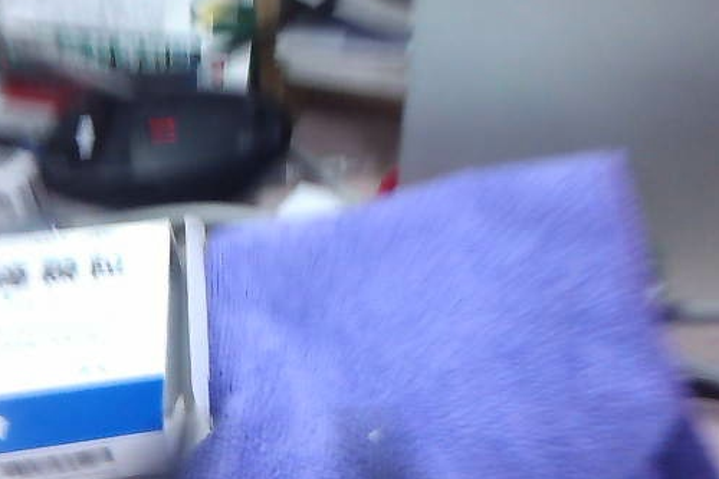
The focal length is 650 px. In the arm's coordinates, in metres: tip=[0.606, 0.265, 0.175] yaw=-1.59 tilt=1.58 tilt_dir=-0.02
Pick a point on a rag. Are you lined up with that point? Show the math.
Rag: pixel (452, 348)
Where the gripper would land if lowered straight down: below the image
Error right in the image ≈ 0.041 m
Error up in the image ≈ 0.081 m
Image right, in the arm's axes = (cos(yaw), sin(yaw)) = (cos(-1.59), sin(-1.59)) = (-0.019, -1.000)
Image up, in the arm's axes = (-sin(yaw), cos(yaw)) = (1.000, -0.019)
Move = error right * image right + error up * image up = 0.041 * (-0.019, -1.000) + 0.081 * (1.000, -0.019) = (0.080, -0.043) m
Target = tip + move = (0.606, 0.265) + (0.080, -0.043) = (0.686, 0.222) m
Length of the move = sqrt(0.080^2 + (-0.043)^2) = 0.091 m
Lined up (within 0.02 m)? 0.091 >= 0.02, so no
